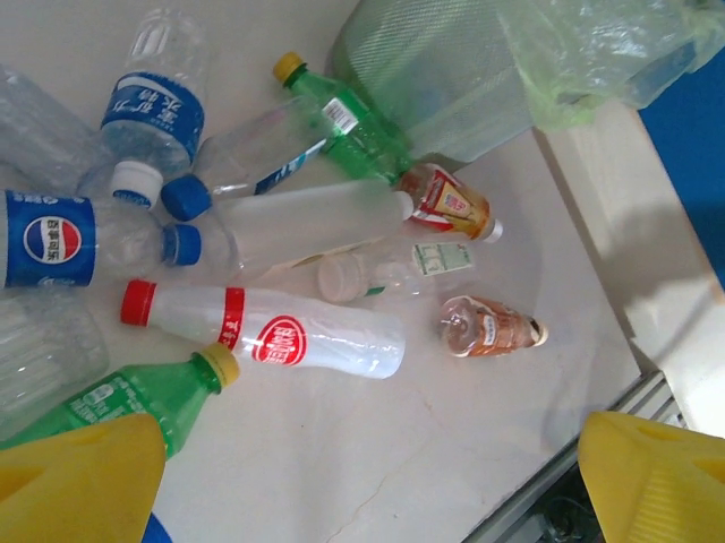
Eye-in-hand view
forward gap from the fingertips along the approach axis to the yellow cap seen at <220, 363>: 0.16 m
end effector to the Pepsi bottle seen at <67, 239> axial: 0.16 m
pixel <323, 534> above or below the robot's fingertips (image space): below
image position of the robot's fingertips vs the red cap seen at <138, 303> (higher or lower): lower
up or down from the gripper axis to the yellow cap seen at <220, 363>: down
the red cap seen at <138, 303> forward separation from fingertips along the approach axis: 0.18 m
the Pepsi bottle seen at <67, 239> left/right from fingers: left by 0.17 m
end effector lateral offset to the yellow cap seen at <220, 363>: left by 0.09 m
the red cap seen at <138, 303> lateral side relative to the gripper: left
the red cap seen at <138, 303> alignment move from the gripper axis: left by 0.15 m and down by 0.07 m
